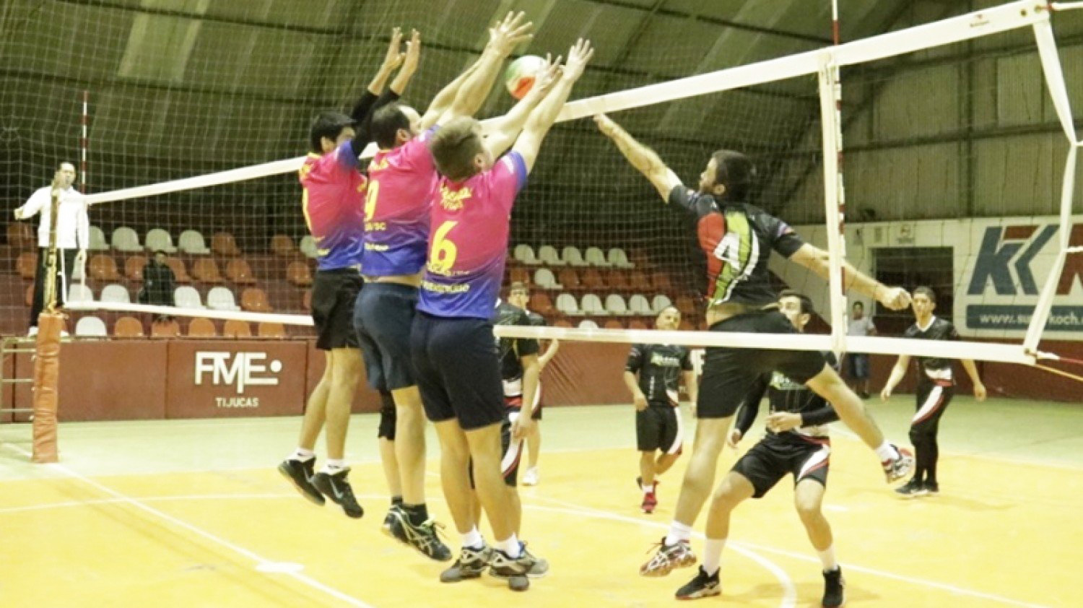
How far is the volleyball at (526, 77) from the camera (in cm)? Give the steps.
Edges: (540, 56), (513, 98)
Real size ≈ 24.8 cm
Size in pixels = √((540 - 513)² + (98 - 56)²) = 50 px
Focal length ≈ 1170 px
Depth = focal length · real size / size in pixels = 1170 · 24.8 / 50 = 580.3 cm
